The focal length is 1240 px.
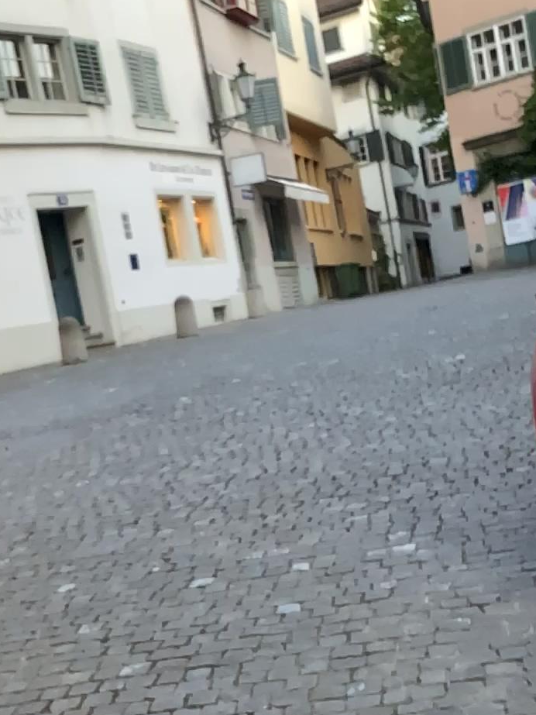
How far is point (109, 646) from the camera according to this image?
459cm

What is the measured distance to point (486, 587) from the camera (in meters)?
4.37

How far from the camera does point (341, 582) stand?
188 inches

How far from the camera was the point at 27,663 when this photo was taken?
453 centimetres
